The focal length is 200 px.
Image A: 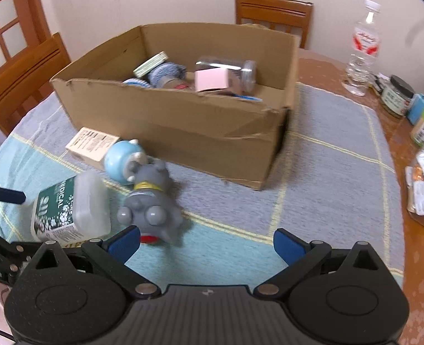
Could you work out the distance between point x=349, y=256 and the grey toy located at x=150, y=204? approx 0.140 m
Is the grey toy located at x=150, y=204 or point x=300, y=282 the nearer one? Point x=300, y=282 is closer.
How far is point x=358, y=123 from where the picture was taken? Approximately 0.275 m.
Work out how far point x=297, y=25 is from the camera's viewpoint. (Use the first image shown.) Roughly 0.749 m from the viewpoint.
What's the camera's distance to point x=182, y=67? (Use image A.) 0.303 m, roughly.
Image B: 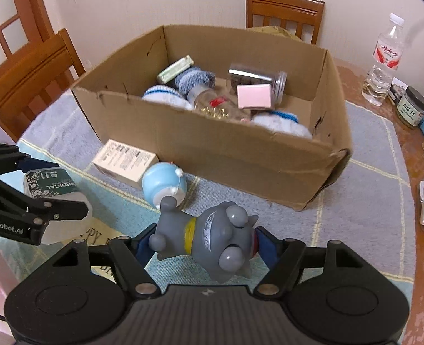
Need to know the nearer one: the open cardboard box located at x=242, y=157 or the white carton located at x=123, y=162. Looks like the open cardboard box.
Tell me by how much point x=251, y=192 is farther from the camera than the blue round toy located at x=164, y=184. Point x=251, y=192 sits 0.029 m further back.
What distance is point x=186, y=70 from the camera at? About 0.313 m.
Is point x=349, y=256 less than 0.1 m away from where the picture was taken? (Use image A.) Yep
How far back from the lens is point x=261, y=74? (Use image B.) Its depth is about 0.283 m.
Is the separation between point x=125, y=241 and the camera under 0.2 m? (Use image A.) Yep
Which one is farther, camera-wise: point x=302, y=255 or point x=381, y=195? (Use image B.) Point x=381, y=195 is deeper.
